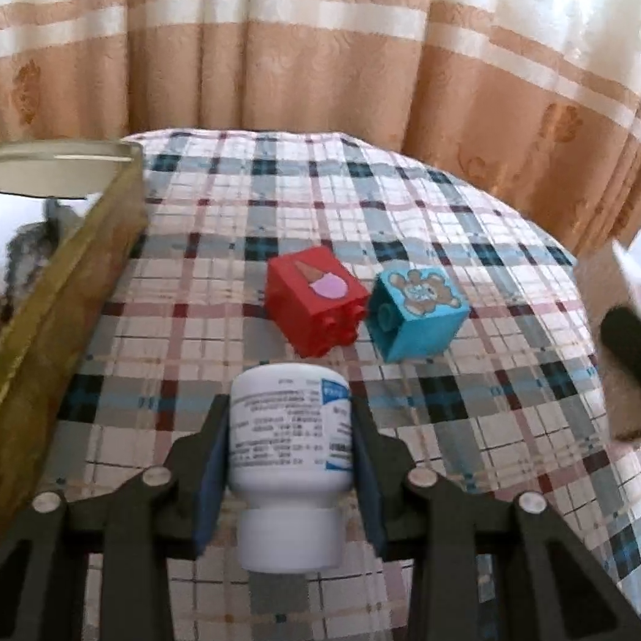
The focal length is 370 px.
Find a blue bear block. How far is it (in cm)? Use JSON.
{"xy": [416, 309], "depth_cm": 15.7}
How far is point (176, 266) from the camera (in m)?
0.206
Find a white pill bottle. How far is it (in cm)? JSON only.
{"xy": [290, 442], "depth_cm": 8.9}
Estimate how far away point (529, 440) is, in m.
0.146
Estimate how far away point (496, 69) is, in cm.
38.1
